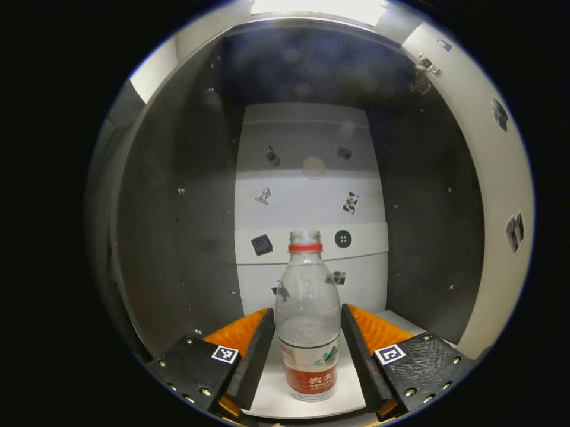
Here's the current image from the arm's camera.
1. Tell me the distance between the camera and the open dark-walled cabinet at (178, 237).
0.155 m
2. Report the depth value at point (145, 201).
0.110 m
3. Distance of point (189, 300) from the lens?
0.149 m
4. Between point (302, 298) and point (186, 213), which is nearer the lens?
point (302, 298)
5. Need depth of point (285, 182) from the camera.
0.393 m
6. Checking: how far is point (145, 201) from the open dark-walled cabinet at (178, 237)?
0.057 m
